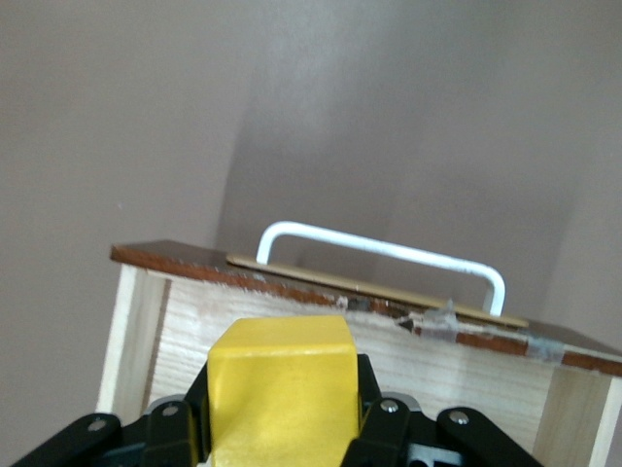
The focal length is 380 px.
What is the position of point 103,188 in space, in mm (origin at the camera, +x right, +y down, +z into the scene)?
(-224, -50, 398)

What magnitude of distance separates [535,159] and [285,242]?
271mm

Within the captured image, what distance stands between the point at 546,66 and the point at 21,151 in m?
0.546

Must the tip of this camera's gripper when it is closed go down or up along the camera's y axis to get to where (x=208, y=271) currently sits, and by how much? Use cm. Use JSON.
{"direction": "up", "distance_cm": 3.9}

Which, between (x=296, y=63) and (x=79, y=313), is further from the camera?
(x=79, y=313)

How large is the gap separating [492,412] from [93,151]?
44.6cm

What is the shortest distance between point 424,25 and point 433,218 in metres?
0.191

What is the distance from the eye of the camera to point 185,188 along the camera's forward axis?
1.297 feet

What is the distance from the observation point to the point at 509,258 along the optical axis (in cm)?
39.4

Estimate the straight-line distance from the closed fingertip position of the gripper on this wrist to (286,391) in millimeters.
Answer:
38

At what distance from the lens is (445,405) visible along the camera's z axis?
0.950 feet

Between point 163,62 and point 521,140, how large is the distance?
1.218ft

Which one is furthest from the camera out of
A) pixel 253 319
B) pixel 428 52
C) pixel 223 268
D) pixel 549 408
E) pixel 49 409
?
pixel 49 409

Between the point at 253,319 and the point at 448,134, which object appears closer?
the point at 253,319

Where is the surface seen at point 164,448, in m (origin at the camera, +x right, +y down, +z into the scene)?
(-0.037, 0.053, 0.092)

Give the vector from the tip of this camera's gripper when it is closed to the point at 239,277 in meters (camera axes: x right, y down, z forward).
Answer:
(-0.032, -0.035, 0.052)

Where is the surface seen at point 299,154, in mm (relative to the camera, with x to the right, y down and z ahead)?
(-14, -83, 387)

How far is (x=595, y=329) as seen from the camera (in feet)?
1.313

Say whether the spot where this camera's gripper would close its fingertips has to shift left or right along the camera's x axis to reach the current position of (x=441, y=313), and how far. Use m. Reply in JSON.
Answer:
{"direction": "right", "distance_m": 0.086}

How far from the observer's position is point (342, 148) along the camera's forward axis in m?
0.385

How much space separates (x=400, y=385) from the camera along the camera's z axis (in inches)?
11.35

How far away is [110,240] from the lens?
405mm

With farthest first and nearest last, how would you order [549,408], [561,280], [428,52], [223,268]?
[561,280] → [428,52] → [549,408] → [223,268]

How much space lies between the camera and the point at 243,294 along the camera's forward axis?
0.938 ft

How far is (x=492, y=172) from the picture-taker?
0.383 meters

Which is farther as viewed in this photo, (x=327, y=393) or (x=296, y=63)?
(x=296, y=63)

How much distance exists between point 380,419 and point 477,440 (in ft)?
0.085
